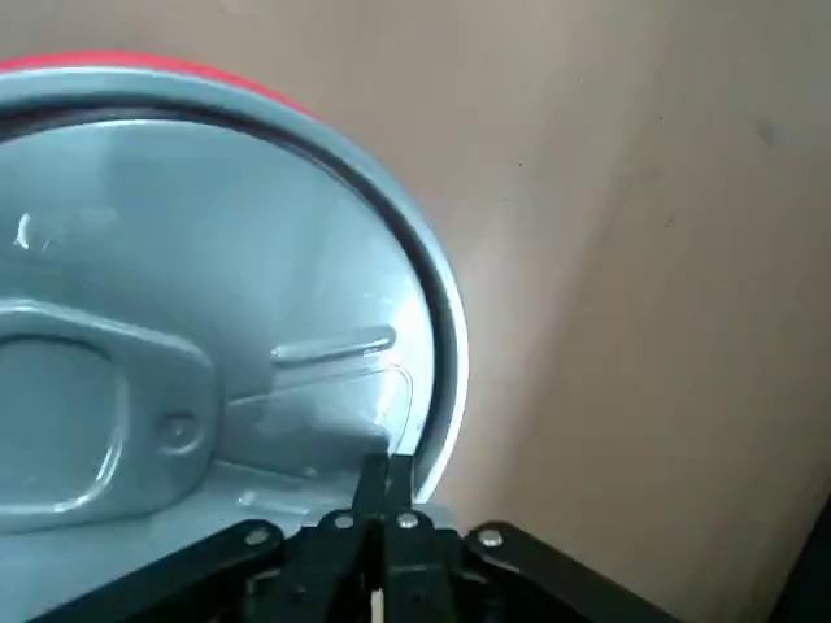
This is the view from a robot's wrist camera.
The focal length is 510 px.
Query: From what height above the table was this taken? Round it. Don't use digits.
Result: thirteen inches
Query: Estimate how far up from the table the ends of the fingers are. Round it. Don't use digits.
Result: eight inches
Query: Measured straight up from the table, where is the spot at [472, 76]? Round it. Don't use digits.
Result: zero inches
